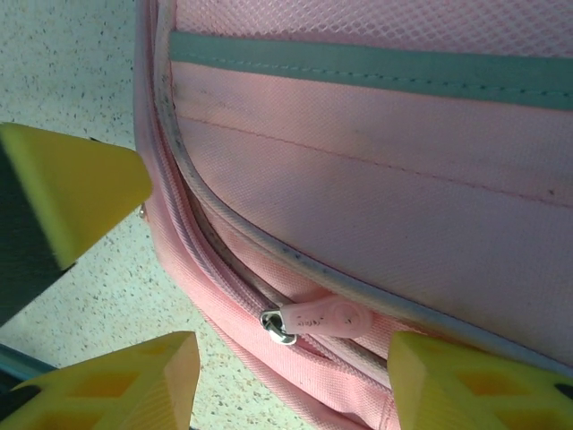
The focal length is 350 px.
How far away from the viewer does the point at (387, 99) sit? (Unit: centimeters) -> 8.2 centimeters.
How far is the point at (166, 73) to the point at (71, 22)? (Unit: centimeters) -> 21.6 centimeters.
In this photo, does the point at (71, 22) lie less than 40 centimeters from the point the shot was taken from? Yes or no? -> Yes.
